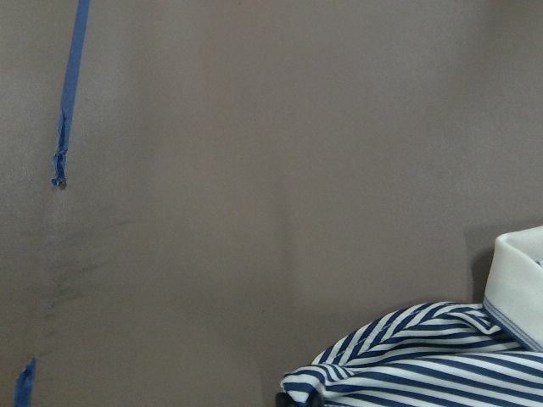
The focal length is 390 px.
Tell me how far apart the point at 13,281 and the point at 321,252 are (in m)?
0.19

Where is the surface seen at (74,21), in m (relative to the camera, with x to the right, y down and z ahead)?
(-0.151, -0.141, 0.301)

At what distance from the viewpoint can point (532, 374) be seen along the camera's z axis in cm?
18.8

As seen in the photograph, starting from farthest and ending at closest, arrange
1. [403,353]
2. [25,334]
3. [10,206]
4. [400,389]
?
[10,206] > [25,334] > [403,353] > [400,389]

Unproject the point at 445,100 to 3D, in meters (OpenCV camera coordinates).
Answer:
(0.114, -0.069, 0.260)

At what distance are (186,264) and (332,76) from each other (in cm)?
15.8

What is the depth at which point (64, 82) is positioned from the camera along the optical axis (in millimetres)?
284

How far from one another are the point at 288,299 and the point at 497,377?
110 millimetres

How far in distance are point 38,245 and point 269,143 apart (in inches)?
6.30

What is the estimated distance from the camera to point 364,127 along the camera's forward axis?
0.845 ft

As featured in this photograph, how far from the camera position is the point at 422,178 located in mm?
245

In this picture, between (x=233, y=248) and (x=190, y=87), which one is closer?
(x=233, y=248)

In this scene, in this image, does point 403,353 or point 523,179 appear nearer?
point 403,353

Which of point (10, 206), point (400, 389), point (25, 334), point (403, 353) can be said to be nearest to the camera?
point (400, 389)

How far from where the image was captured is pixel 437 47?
0.894 feet

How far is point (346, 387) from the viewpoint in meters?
0.19

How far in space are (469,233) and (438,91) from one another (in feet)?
0.32

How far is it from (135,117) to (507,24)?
26.7cm

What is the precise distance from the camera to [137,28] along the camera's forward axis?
294mm

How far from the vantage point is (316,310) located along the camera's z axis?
225 mm

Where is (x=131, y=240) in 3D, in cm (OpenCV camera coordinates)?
(-8.7, 2.1, 24.5)

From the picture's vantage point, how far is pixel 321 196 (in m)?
0.24

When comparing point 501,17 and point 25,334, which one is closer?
point 25,334
